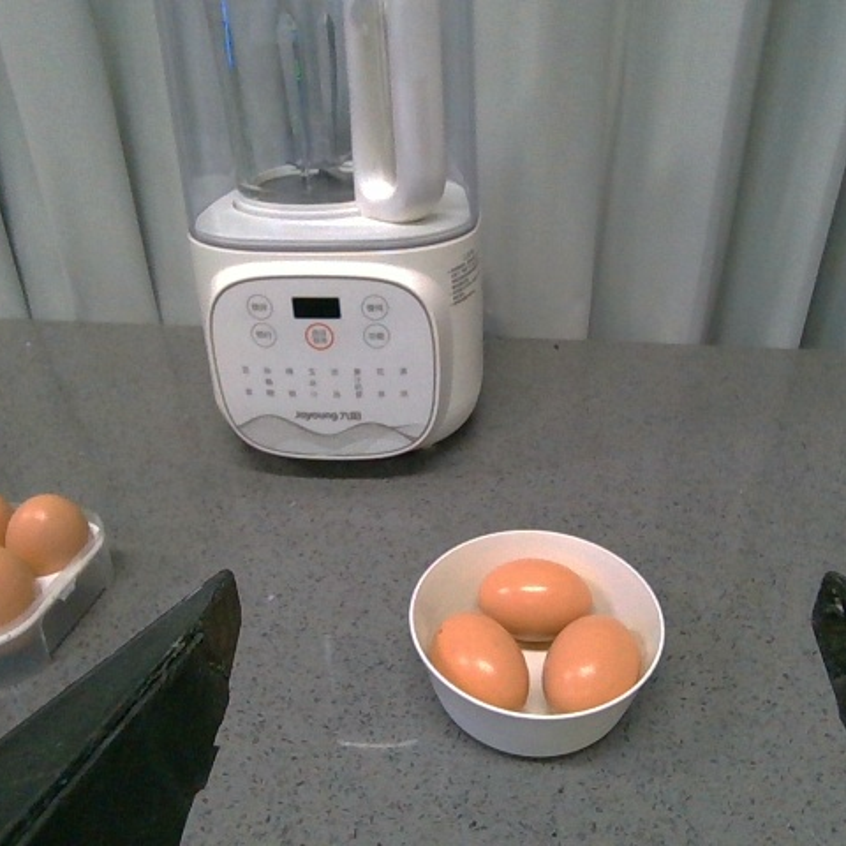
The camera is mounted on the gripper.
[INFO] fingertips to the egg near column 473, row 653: 22.6 centimetres.
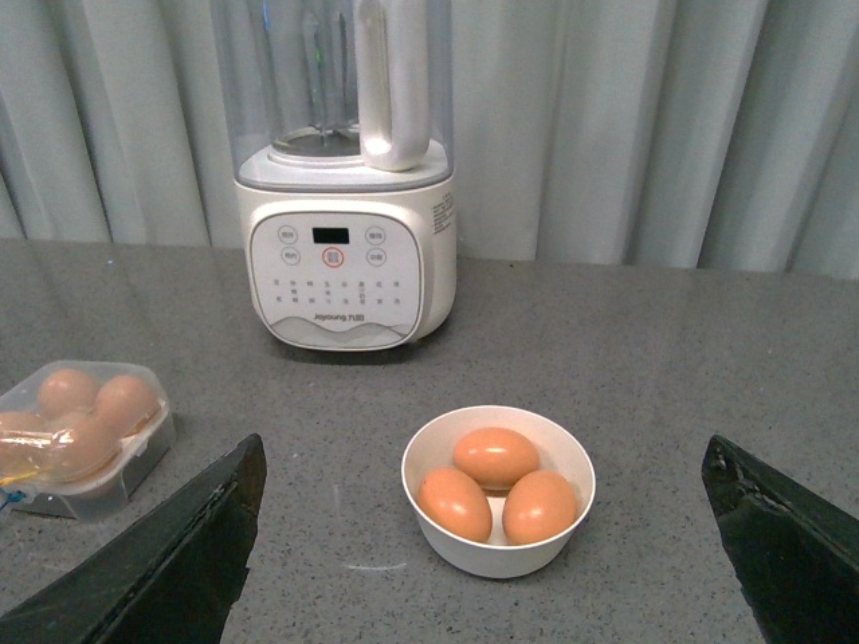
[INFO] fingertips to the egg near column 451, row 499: 22.7 centimetres.
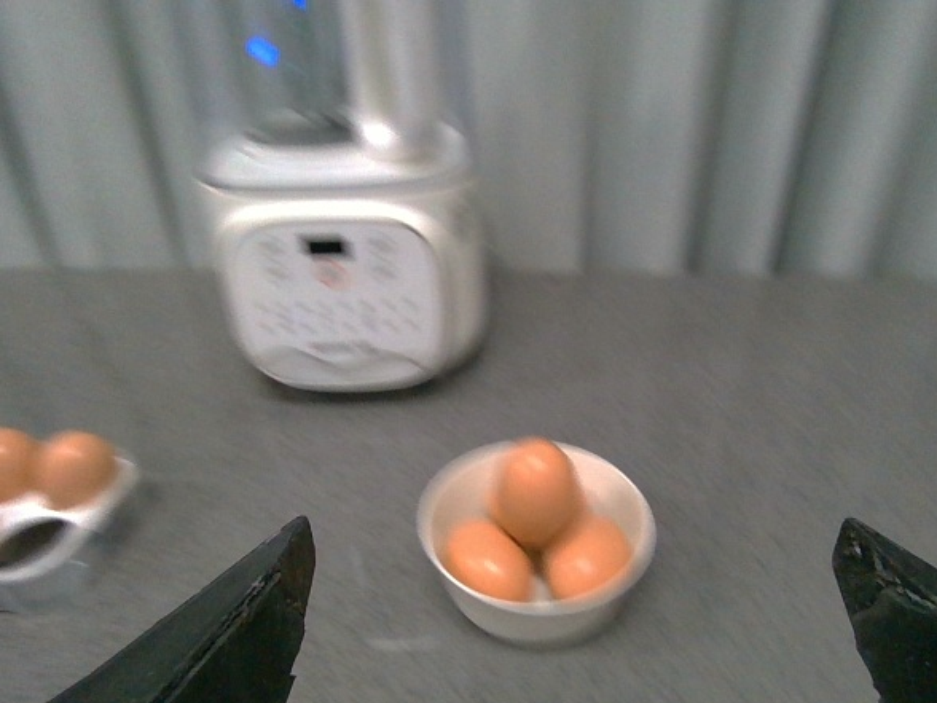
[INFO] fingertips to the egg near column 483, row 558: 22.1 centimetres.
